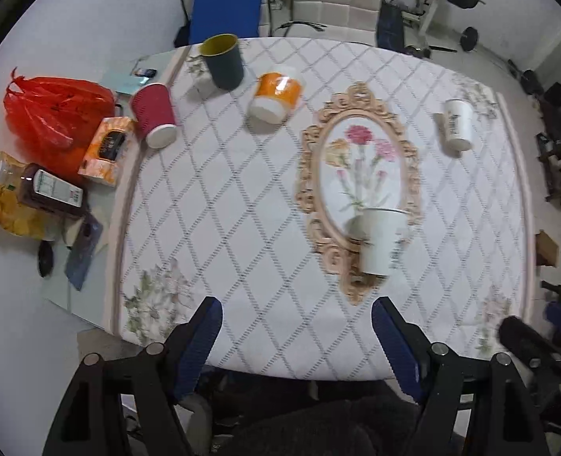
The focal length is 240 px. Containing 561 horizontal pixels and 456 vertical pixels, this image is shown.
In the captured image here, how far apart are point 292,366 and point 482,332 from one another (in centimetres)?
36.3

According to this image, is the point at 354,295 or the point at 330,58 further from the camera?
the point at 330,58

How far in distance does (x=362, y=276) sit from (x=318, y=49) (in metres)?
0.484

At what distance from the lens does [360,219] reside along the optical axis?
359 millimetres

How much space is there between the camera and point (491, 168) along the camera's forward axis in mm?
358

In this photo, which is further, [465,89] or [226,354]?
[465,89]

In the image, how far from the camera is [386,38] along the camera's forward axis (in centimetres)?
111.9

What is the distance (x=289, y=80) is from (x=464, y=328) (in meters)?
0.523

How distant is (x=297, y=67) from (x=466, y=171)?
1.318 feet

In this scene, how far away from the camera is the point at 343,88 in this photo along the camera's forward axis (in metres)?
0.407

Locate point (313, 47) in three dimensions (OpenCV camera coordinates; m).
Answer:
(0.066, -0.410, 0.434)

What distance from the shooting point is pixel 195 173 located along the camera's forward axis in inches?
15.50

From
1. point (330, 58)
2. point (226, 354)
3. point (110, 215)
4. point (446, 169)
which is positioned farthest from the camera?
point (330, 58)

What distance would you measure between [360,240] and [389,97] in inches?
11.89

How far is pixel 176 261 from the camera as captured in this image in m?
0.368

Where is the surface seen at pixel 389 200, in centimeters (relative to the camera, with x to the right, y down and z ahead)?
(17.7, -4.6, 36.2)

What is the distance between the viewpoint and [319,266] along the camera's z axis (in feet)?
1.153

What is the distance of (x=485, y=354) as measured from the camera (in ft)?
0.956

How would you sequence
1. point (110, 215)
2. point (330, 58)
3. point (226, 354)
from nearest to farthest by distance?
point (226, 354)
point (110, 215)
point (330, 58)

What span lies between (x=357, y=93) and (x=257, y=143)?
22.3 cm

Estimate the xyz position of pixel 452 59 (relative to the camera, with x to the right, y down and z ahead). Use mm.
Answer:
(1435, -1469, 1289)

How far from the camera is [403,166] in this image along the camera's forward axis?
371mm
